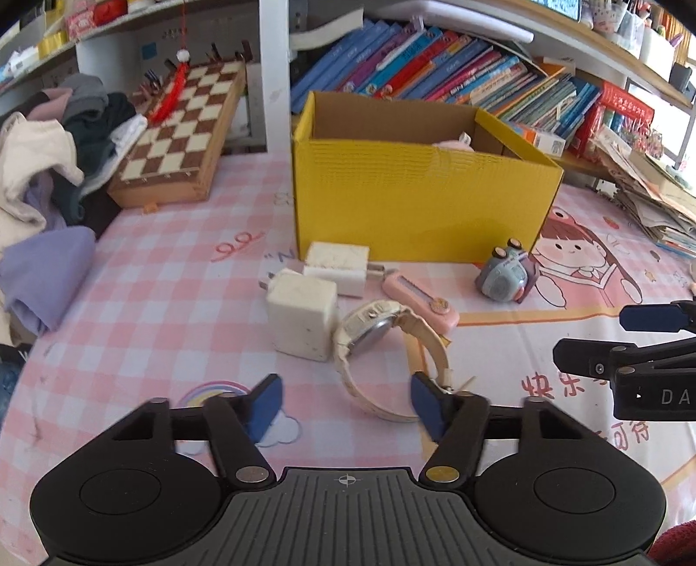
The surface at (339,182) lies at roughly 241 mm from the camera.
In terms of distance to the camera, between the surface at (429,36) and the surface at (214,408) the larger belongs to the surface at (429,36).
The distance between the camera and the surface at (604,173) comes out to 498 mm.
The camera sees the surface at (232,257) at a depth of 300 mm.
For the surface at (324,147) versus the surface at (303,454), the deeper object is the surface at (324,147).
